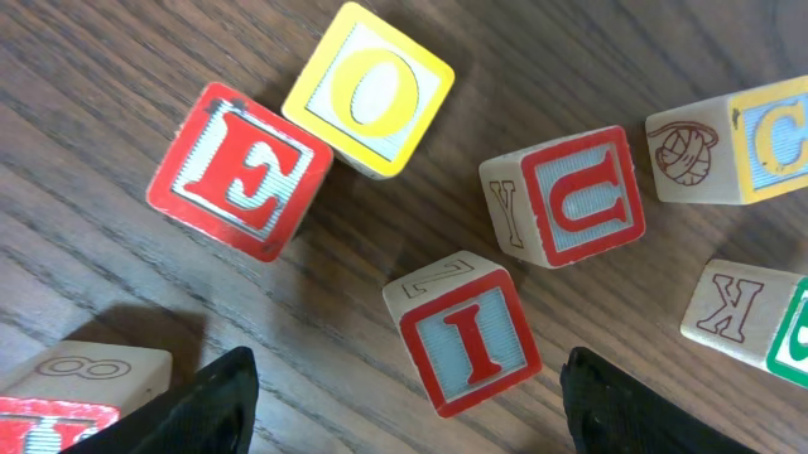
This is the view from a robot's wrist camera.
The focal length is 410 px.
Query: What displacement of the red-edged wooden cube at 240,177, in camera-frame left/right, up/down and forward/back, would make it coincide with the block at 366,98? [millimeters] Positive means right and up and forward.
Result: [+27, +18, +4]
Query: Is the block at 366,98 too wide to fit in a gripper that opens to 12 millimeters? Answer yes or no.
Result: yes
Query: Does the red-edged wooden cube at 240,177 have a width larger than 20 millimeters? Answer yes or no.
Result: yes
